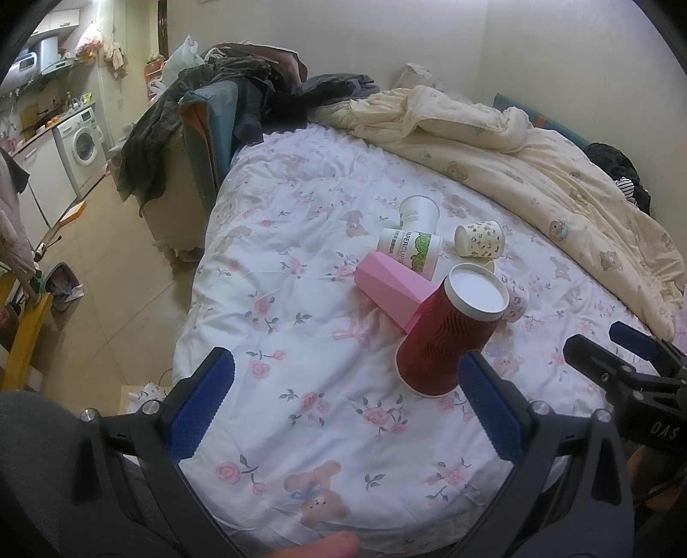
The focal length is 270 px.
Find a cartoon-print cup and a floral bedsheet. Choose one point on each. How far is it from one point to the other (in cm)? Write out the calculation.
Cartoon-print cup: pixel (418, 210), depth ~ 39.0 cm
Floral bedsheet: pixel (318, 442), depth ~ 20.7 cm
Offset in the image plane ~ 29.0 cm
Depth offset = 39.0 - 20.7 = 18.3 cm
Straight-line distance = sqrt(offset in the image plane**2 + depth offset**2) = sqrt(29.0**2 + 18.3**2) = 34.3 cm
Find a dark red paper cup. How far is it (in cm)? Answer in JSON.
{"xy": [459, 318], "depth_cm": 19.1}
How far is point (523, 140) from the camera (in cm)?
64.7
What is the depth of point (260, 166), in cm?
54.5
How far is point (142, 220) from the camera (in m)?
1.172
